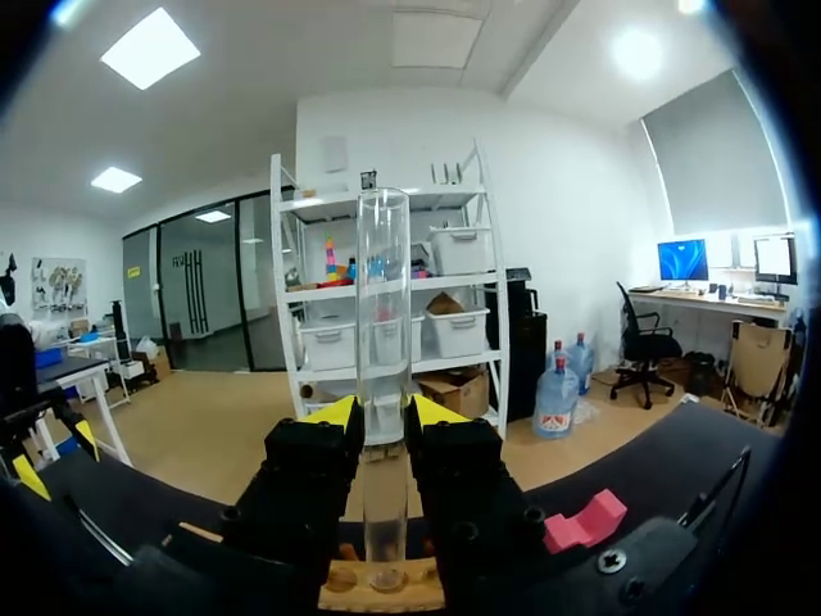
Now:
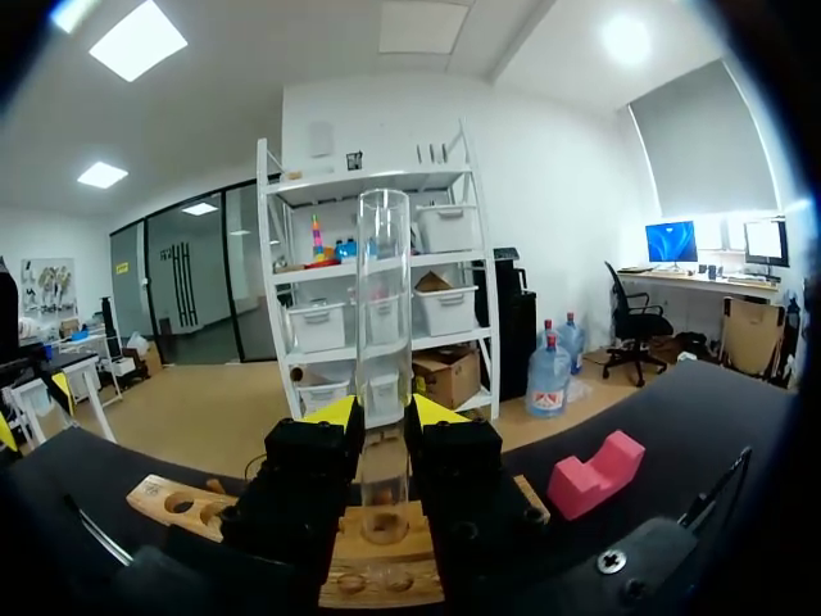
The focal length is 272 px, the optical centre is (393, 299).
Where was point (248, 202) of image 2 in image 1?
[261, 212]
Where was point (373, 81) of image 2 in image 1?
[388, 95]
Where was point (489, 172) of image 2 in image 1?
[503, 190]
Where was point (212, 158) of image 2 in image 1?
[226, 167]
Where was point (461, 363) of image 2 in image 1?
[470, 385]
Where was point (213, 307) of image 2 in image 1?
[224, 314]
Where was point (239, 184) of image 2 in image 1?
[252, 194]
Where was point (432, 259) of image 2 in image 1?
[445, 282]
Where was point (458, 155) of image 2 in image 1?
[472, 175]
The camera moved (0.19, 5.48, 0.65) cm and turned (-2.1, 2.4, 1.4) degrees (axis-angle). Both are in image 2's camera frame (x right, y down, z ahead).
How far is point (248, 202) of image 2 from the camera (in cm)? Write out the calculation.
Same point in image 1: (261, 212)
Lens distortion: too large to triangulate
Depth by eye ≈ 280.4 cm
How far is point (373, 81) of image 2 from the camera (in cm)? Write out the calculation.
Same point in image 1: (388, 95)
Lens distortion: too large to triangulate
Depth by eye ≈ 159.6 cm
